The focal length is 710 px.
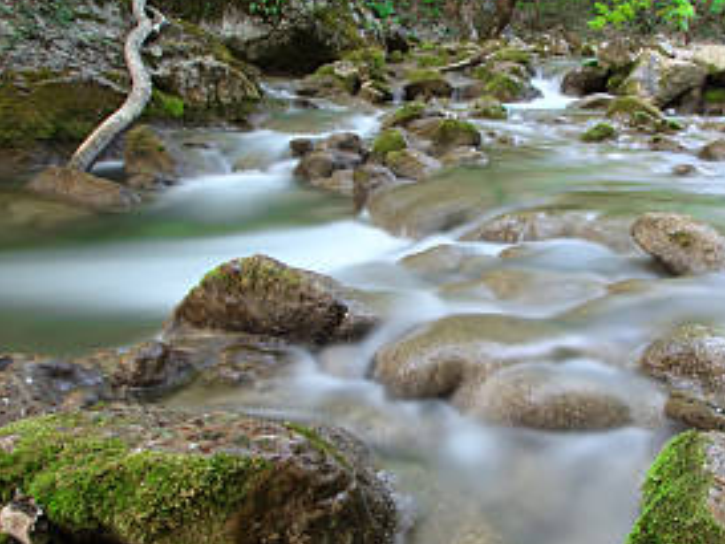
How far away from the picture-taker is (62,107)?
26.7 ft

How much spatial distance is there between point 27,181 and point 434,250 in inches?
167

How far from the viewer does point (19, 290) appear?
5116 mm

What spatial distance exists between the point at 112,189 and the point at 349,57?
24.1 feet

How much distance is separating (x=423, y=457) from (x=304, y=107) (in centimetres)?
911

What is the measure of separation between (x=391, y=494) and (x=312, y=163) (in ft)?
19.2

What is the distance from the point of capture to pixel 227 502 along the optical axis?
211 cm

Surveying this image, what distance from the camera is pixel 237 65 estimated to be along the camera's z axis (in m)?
11.1

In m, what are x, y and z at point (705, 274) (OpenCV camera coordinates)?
(2.37, 0.02, 4.56)

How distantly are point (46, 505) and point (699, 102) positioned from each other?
517 inches

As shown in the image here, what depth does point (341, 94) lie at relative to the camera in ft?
39.4

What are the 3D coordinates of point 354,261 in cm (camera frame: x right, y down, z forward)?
(-2, -8, 587)

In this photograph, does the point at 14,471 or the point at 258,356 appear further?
the point at 258,356

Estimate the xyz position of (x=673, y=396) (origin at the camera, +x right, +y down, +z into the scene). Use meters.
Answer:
(1.40, 0.56, 2.97)

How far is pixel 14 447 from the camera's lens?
2.41m

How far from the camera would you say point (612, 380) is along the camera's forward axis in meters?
3.30

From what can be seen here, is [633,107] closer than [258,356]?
No

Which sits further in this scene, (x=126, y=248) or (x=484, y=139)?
(x=484, y=139)

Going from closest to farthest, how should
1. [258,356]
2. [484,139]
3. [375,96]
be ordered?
[258,356]
[484,139]
[375,96]

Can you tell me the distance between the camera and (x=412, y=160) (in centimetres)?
780

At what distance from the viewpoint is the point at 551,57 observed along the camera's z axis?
18.1 meters

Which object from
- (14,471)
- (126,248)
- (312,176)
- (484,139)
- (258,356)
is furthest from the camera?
(484,139)

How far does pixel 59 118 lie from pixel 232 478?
6.86 metres
